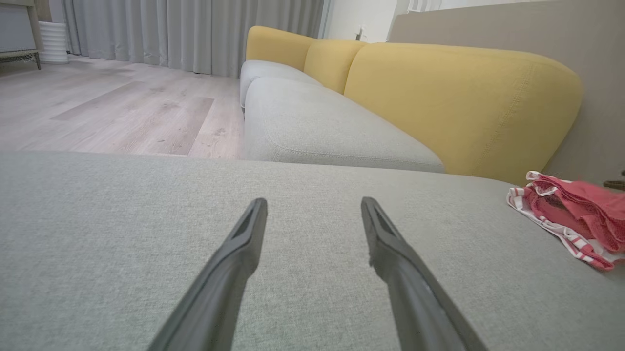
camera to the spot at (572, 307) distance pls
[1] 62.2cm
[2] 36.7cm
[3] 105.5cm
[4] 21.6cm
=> [4] 21.6cm
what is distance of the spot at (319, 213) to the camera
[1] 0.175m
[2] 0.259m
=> [2] 0.259m
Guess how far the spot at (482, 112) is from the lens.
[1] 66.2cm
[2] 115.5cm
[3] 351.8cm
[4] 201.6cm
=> [1] 66.2cm
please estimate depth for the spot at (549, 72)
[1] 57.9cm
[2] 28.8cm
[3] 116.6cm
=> [1] 57.9cm
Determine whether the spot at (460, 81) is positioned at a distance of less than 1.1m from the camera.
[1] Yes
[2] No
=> [1] Yes
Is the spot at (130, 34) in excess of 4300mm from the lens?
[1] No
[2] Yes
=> [1] No
